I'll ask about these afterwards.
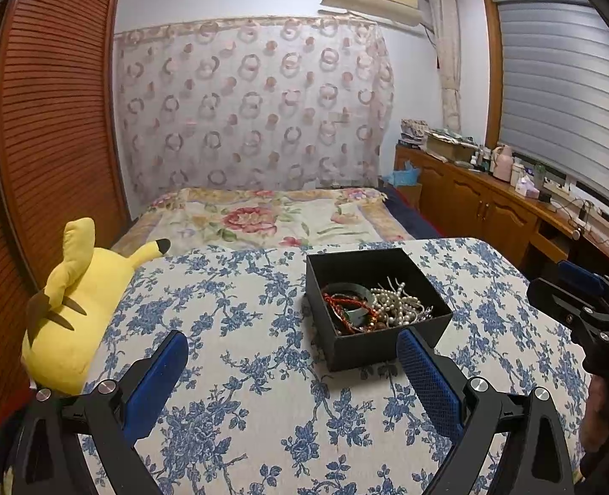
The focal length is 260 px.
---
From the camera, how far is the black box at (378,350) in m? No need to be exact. That's 0.23 m.
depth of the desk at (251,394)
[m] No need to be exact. Roughly 0.21 m.
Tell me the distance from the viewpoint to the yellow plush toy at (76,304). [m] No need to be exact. Roughly 0.39 m.
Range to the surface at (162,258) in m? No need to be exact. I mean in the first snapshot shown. That's 0.39 m.
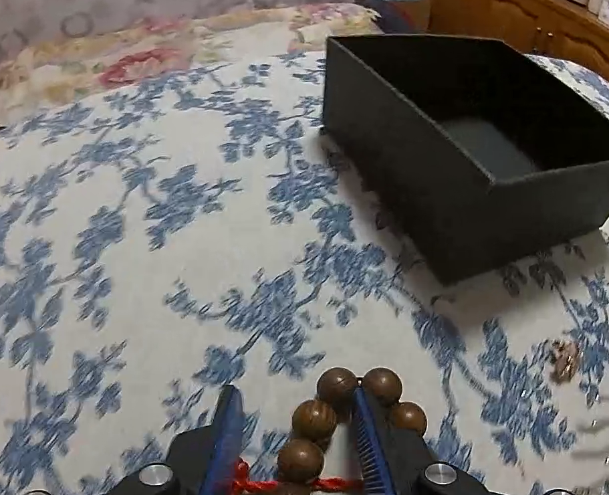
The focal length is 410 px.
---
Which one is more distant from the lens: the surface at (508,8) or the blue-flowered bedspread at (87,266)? I'd go with the surface at (508,8).
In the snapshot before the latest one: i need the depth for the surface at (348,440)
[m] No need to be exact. 0.17 m or so.
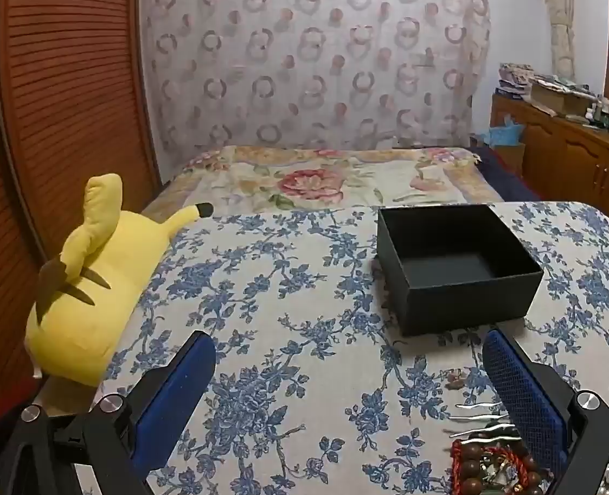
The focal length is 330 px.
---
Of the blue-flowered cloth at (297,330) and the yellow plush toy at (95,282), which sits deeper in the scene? The yellow plush toy is further away.
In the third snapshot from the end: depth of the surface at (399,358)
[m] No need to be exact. Looks like 0.11 m.
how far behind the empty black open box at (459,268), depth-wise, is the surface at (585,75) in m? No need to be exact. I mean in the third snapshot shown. I'd say 1.00 m.
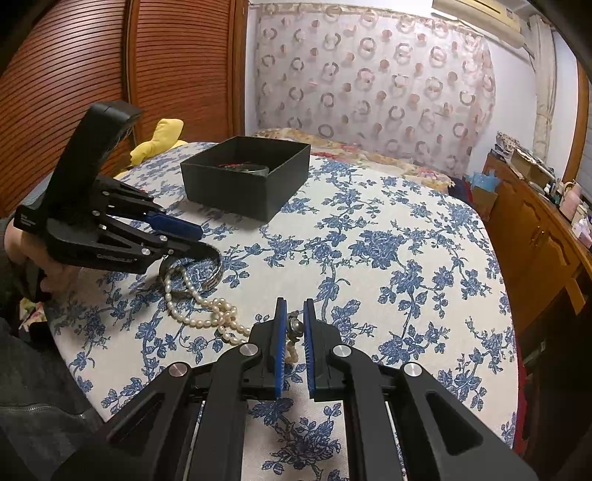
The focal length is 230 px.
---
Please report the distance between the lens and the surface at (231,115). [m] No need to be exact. 1.28 m or so.
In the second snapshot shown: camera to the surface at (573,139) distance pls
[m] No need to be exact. Approximately 0.20 m.
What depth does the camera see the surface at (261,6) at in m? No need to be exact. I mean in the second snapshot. It's 1.87 m away.
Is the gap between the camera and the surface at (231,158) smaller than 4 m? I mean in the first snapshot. yes
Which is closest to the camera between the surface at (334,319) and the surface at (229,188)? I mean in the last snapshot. The closer one is the surface at (334,319).
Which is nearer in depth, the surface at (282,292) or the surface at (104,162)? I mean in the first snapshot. The surface at (282,292), it seems.
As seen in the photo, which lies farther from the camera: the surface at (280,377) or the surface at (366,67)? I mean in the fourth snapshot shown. It would be the surface at (366,67).
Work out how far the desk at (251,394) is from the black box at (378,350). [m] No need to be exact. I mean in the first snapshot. That's roughly 0.13 m.
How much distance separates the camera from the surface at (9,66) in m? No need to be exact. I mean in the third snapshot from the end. Somewhere near 0.92 m.
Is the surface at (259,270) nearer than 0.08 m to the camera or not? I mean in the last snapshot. no
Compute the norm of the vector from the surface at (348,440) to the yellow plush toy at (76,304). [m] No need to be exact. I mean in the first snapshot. 0.57 m
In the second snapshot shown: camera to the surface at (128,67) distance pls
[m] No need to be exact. It's about 0.97 m away.
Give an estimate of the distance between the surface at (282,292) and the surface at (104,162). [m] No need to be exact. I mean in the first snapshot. That's roughly 1.13 m.
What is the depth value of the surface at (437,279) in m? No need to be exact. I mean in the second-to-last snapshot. I'd estimate 0.33 m.
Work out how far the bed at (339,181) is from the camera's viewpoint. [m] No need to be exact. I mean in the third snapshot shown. About 1.26 m.
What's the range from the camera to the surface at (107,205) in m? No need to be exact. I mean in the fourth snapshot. The surface at (107,205) sits about 0.15 m away.
